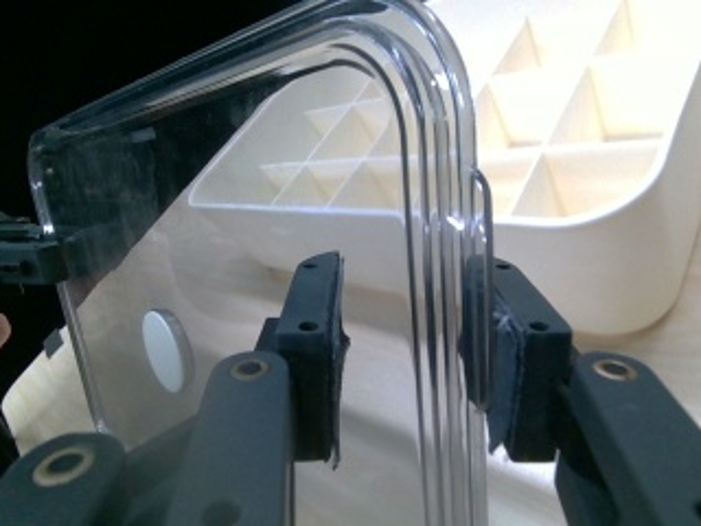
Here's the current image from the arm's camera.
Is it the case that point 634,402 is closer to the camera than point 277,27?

Yes.

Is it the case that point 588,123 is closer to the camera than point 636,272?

No.

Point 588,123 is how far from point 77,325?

About 31.6 cm.

